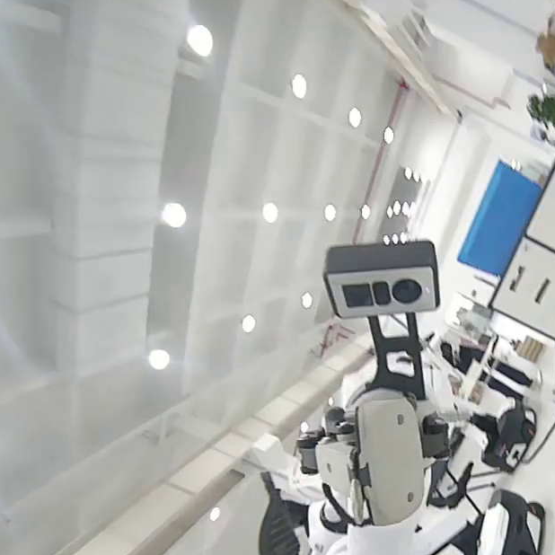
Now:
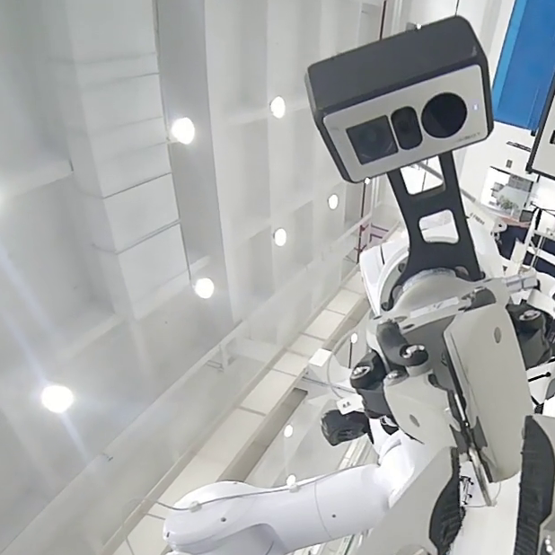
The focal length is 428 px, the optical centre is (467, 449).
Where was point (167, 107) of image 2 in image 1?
[163, 192]
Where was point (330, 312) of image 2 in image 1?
[285, 400]
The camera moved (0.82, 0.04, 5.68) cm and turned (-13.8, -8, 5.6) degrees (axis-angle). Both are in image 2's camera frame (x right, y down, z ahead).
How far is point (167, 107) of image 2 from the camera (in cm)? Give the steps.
In image 1: (163, 192)
Lens distortion: too large to triangulate
Depth ~ 299.4 cm
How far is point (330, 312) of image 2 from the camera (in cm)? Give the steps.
In image 1: (285, 400)
Lens distortion: small
With the camera's turn undone = (285, 400) rotated by (13.8, 8, -5.6) degrees = (336, 311)
Shift in x = 336 - 330 = 6 px, too small to triangulate
Depth ~ 602.3 cm
